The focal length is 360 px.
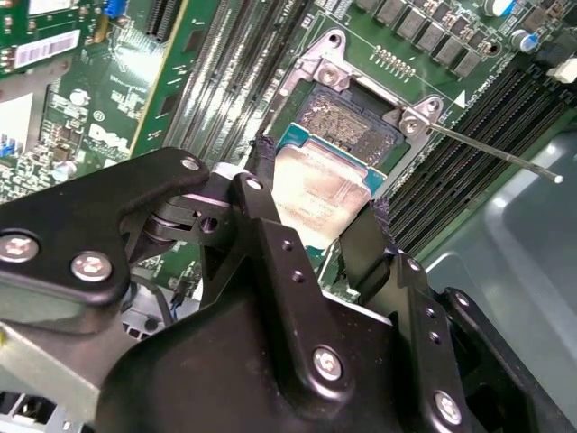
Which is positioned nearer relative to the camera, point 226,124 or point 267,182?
point 267,182

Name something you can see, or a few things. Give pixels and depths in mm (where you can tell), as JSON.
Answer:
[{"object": "thin locking lever", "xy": [497, 155]}, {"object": "cpu", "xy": [329, 185], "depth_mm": 143}]

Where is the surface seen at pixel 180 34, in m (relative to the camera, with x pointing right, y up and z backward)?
(-0.038, 0.065, -0.129)

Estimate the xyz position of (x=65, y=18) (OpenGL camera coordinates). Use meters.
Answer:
(-0.074, 0.065, -0.117)

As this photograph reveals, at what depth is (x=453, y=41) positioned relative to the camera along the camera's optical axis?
146 millimetres

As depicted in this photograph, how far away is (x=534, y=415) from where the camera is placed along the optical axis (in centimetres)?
7.8

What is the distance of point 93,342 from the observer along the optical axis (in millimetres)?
61

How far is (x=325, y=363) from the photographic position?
0.061 metres

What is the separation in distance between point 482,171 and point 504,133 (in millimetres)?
22

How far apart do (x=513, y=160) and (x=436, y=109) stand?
0.057 meters

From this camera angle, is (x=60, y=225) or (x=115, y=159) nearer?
(x=60, y=225)

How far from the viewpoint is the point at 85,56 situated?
0.531 ft

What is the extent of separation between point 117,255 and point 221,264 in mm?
44

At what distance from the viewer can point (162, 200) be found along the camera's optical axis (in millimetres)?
92

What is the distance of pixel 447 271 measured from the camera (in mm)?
206

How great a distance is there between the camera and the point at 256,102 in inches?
6.67

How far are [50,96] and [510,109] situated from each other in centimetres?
22.0
